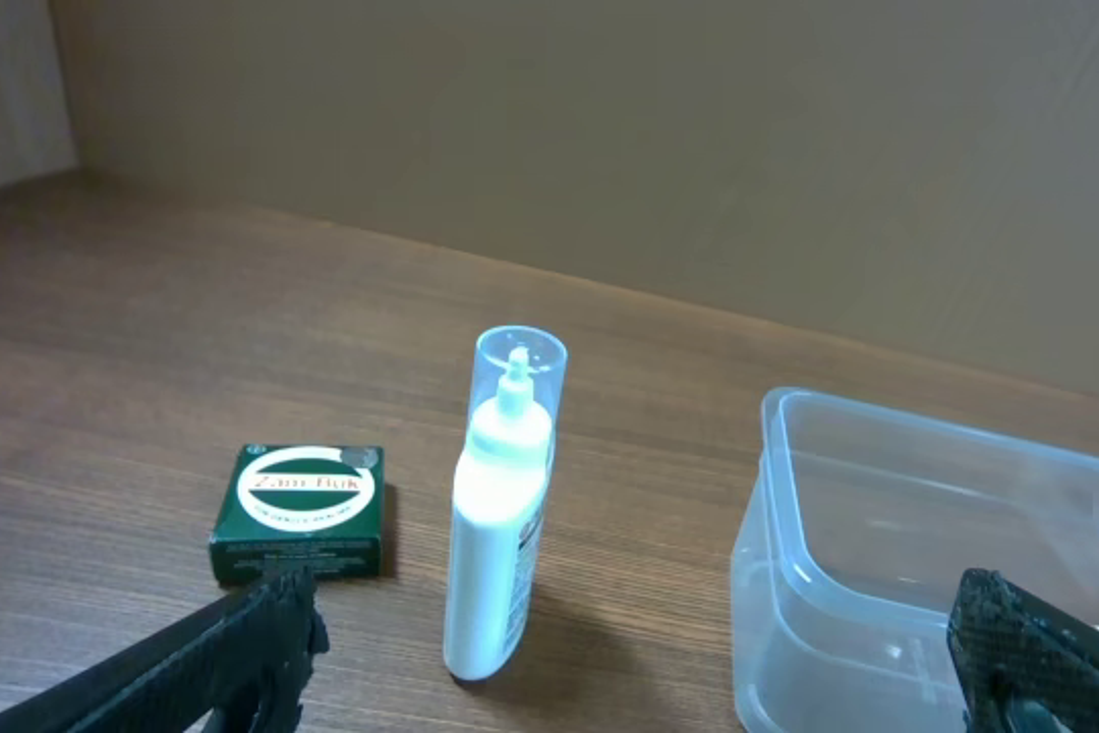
If air were blown at the dark green box near <300, 520> from the photo's middle outward, which way would the dark green box near <300, 520> be pushed, right or left?
Answer:
left
Which image half, right or left, should the arm drop a lid in so it is on the other side from the part of the container near <902, 497>?
Answer:
left
